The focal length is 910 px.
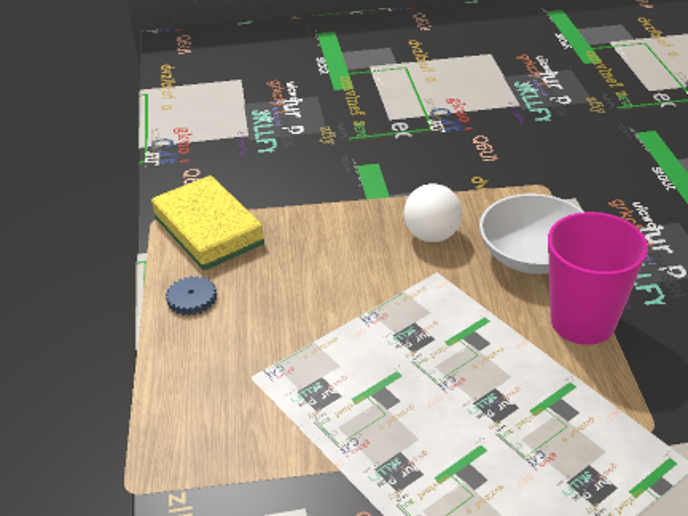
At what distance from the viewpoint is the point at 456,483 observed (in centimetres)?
67.4

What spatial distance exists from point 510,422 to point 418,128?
1.463ft

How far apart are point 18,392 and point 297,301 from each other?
1.197m

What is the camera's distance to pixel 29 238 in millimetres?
2231

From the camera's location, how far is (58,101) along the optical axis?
2.728 metres

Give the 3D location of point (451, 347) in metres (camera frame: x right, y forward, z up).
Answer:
(0.093, 0.782, -0.078)

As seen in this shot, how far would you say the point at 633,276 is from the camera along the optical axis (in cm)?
72.4

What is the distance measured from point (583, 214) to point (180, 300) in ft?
1.201

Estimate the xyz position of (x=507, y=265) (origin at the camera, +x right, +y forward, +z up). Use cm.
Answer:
(15.1, 83.6, -0.7)

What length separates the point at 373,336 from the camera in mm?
797

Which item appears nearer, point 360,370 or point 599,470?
point 599,470

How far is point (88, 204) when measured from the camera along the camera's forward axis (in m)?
2.326

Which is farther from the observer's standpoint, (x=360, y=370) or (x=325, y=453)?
(x=360, y=370)

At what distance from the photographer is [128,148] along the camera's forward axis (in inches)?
99.08

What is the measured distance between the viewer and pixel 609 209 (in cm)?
92.5

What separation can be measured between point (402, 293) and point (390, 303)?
17 mm
